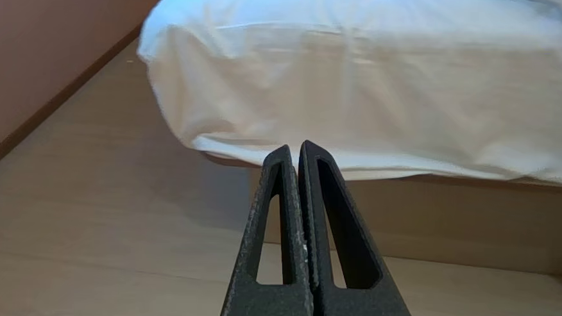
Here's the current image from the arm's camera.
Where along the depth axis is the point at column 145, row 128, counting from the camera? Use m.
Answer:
1.45 meters
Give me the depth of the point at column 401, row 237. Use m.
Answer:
0.93 meters
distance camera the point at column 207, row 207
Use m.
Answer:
1.11 meters
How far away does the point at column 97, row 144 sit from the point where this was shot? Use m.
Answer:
1.37 meters
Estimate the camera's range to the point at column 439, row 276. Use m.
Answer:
0.93 meters
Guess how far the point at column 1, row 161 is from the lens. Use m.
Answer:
1.28 meters
